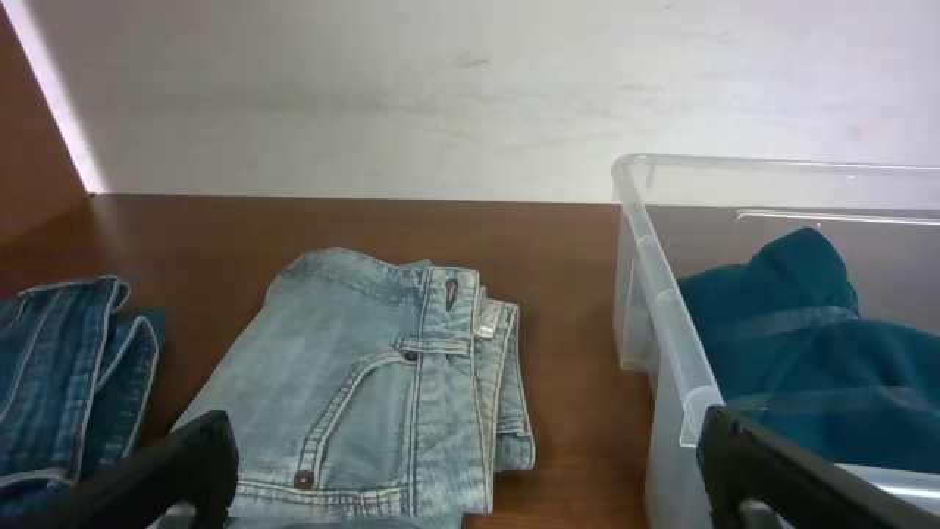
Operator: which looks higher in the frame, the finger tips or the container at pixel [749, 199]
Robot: the container at pixel [749, 199]
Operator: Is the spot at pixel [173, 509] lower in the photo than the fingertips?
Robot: yes
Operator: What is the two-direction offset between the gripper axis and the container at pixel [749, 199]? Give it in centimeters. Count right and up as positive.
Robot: (20.8, -3.8)
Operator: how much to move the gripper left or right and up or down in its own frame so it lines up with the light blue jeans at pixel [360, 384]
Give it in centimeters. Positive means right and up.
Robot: (-6.9, -12.5)
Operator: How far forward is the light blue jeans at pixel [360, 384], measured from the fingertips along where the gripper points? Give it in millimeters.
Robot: 164
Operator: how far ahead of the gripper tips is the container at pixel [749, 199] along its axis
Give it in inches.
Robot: 10.6
